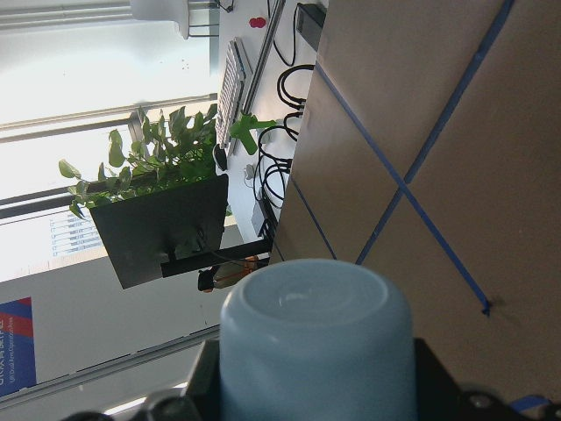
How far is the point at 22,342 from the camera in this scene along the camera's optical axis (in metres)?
2.244

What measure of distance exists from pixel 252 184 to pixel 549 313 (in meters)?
1.000

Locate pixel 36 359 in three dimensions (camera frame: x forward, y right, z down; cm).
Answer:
(220.3, -133.6, 80.7)

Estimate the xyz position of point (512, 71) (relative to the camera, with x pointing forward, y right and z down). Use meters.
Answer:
(0.313, 0.177, -0.107)

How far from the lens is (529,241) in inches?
13.15

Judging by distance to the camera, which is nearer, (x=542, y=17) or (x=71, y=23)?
(x=542, y=17)

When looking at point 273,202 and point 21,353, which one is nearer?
point 273,202

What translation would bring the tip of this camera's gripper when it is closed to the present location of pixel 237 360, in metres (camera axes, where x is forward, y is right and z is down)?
(-0.047, -0.024, -0.016)

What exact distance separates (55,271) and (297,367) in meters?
2.820

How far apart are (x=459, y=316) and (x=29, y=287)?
266.0 centimetres

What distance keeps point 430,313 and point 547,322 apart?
6.01 inches

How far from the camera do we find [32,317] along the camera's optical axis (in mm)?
2339

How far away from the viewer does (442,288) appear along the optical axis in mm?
450

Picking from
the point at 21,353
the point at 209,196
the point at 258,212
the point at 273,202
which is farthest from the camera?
the point at 21,353

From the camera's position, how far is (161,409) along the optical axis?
0.105 m

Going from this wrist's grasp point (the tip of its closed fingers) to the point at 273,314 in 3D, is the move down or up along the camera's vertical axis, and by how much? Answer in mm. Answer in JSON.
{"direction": "up", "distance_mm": 28}

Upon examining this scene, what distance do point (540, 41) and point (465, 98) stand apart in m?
0.078

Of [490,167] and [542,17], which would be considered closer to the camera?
[542,17]

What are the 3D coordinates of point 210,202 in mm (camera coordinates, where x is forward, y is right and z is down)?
(1030, -181, -21)

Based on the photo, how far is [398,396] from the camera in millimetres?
114

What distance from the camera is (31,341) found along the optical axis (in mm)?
2254

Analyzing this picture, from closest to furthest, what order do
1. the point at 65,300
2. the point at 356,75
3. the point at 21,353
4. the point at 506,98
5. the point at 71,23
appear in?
the point at 506,98 < the point at 356,75 < the point at 21,353 < the point at 65,300 < the point at 71,23

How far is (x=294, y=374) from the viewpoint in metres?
0.103

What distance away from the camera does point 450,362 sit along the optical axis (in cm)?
46.7

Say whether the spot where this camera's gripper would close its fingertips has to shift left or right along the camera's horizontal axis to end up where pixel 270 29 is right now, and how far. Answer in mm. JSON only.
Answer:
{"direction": "left", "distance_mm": 33}

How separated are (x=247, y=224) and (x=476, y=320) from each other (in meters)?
1.086

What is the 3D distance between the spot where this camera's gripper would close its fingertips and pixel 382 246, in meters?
0.401
